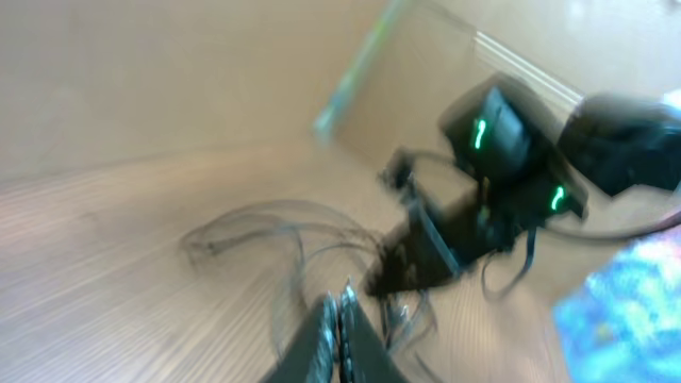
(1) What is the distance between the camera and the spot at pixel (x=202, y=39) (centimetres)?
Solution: It's 47.7 cm away.
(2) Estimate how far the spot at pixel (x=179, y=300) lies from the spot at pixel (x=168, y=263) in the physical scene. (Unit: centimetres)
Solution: approx 5.3 cm
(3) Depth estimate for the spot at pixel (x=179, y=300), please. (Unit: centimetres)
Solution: It's 37.4 cm away.
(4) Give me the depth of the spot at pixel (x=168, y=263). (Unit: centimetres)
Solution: Estimated at 40.4 cm.
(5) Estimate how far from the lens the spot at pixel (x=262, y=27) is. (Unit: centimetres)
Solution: Depth: 55.9 cm.
